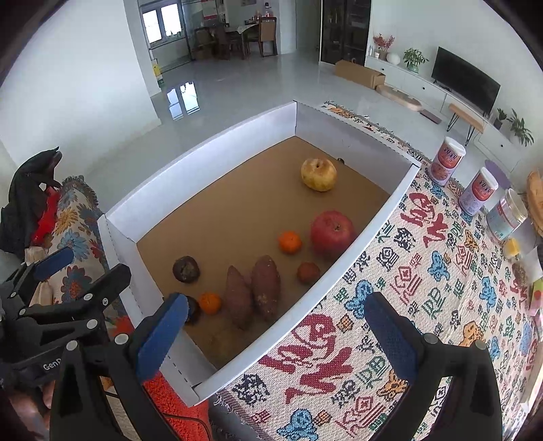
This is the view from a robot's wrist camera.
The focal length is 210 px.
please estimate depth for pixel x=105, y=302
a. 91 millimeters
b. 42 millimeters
a
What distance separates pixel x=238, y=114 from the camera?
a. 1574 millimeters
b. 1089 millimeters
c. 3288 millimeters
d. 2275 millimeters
a
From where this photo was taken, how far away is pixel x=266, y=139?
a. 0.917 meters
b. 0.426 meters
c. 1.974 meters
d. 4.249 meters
b
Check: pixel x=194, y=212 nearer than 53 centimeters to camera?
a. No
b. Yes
b
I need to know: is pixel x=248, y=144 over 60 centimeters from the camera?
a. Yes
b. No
b
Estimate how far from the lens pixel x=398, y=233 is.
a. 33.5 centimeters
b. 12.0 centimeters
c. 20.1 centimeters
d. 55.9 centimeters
a
